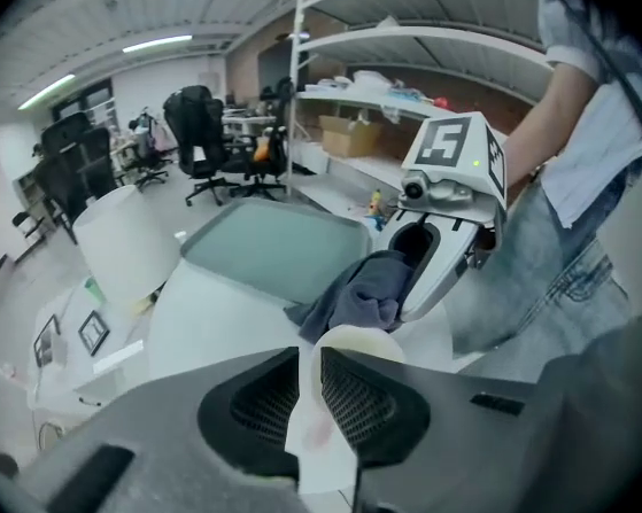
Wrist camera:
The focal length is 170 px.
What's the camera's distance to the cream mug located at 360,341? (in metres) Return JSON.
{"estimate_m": 0.120}
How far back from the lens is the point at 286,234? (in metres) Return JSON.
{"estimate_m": 0.356}
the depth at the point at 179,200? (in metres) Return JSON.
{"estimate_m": 1.626}
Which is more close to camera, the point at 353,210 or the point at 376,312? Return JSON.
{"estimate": "point at 376,312"}
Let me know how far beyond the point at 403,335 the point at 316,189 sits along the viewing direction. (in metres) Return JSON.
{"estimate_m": 1.444}
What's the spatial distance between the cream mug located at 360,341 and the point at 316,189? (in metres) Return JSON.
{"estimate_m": 1.717}
